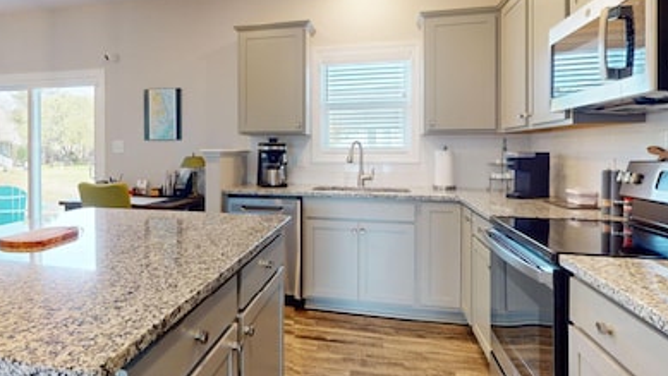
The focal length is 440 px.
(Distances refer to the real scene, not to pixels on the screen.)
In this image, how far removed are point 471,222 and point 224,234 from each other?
185 centimetres

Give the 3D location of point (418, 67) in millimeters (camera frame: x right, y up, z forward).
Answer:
(672, 1015, 3706)

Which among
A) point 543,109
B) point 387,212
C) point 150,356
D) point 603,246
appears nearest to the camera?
point 150,356

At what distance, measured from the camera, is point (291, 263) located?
11.0 ft

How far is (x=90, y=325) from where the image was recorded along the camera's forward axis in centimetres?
75

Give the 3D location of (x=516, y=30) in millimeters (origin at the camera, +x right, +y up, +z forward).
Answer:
(1162, 1046, 2975)

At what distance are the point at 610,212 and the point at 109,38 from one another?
4273mm

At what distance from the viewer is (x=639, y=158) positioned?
237 cm

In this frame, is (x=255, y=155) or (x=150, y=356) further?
(x=255, y=155)

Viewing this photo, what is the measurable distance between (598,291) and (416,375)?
1.47 metres

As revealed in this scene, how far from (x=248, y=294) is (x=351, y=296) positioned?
1.99 metres

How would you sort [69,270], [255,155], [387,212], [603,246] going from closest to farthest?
[69,270] < [603,246] < [387,212] < [255,155]

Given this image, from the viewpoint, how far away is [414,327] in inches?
127

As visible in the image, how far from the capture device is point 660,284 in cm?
124

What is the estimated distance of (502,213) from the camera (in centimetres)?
243

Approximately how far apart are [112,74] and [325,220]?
266 cm

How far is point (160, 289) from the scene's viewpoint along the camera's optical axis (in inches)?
38.0

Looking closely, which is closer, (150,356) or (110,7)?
(150,356)

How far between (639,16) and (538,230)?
85 centimetres

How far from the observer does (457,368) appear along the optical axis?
2.68 metres

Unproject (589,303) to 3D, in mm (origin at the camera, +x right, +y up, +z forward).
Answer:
(710, -318, 1398)

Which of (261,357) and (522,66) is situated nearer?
(261,357)

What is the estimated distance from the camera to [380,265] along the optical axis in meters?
3.30
